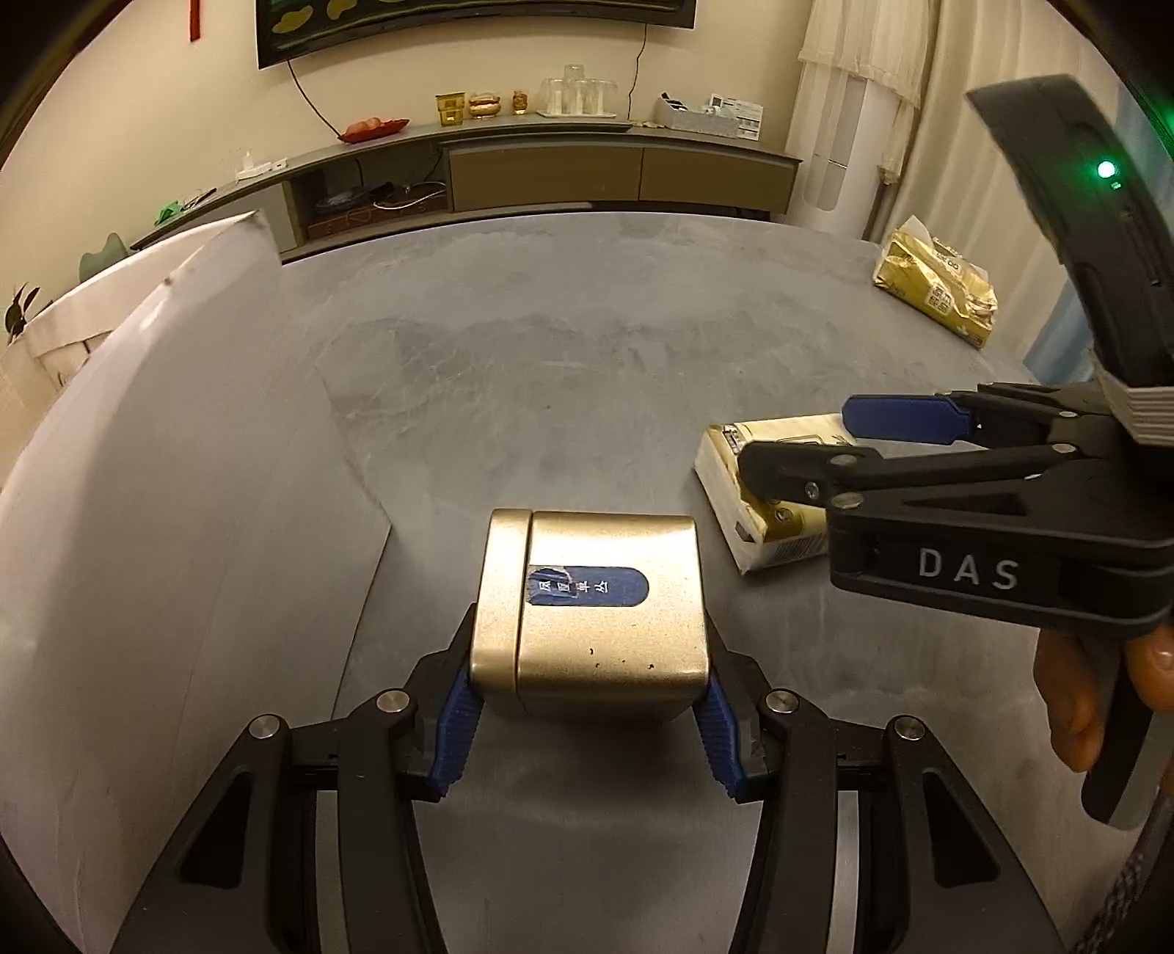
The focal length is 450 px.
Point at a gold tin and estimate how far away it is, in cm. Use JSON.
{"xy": [595, 587], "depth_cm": 9.1}
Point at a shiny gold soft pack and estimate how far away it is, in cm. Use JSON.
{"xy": [939, 286], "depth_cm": 28.7}
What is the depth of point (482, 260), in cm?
29.6
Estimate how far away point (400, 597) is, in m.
0.144
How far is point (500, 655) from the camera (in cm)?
8.0
